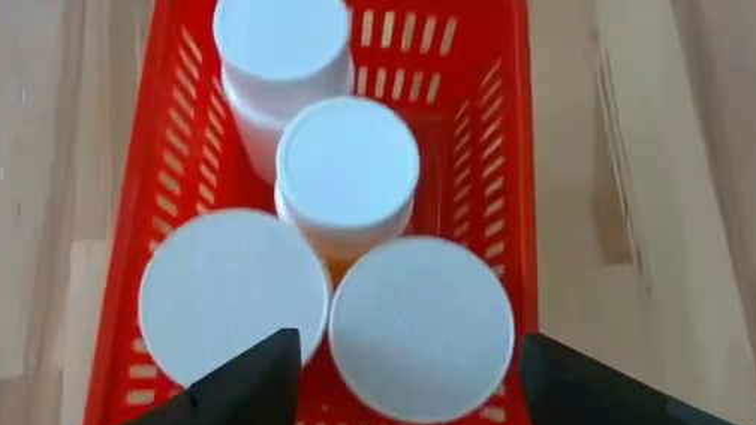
the basket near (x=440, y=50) lateral side relative to the gripper: right
the round white cap near (x=348, y=151) lateral side relative to the gripper: left
range to the basket: 17 centimeters
